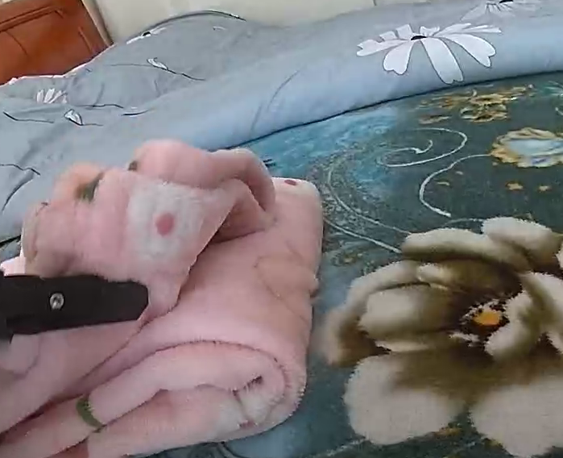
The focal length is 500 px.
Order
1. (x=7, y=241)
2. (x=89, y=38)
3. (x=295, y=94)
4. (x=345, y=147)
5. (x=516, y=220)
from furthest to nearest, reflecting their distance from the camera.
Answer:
(x=89, y=38) → (x=7, y=241) → (x=295, y=94) → (x=345, y=147) → (x=516, y=220)

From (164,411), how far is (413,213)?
0.678 feet

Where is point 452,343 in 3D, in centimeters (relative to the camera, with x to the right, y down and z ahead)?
(7.3, 4.8, 19.9)

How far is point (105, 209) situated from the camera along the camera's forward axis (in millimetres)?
167

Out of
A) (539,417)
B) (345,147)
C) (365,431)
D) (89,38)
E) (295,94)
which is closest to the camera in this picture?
(539,417)

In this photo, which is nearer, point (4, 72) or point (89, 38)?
point (4, 72)

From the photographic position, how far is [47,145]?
947 millimetres

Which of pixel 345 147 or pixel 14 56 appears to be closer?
pixel 345 147

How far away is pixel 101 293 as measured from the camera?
0.522ft

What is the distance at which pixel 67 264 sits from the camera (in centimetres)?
16.1

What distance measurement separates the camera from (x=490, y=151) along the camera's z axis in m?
0.362

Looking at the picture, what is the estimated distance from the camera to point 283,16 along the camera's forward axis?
1790mm

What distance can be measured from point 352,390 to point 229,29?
1.508 metres

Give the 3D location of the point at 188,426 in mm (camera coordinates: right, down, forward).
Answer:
(-37, 73, 177)

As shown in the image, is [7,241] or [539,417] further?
[7,241]

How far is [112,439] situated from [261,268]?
0.320 feet

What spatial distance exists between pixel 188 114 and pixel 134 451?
615mm

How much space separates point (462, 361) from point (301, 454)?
0.250 ft

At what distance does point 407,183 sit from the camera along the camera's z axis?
36.0cm

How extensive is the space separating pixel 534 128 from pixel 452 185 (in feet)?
0.387

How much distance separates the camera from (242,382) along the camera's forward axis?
7.03 inches

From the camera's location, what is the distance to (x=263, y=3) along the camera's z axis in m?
1.780

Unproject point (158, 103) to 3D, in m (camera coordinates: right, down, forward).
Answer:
(-0.252, -0.264, 0.971)
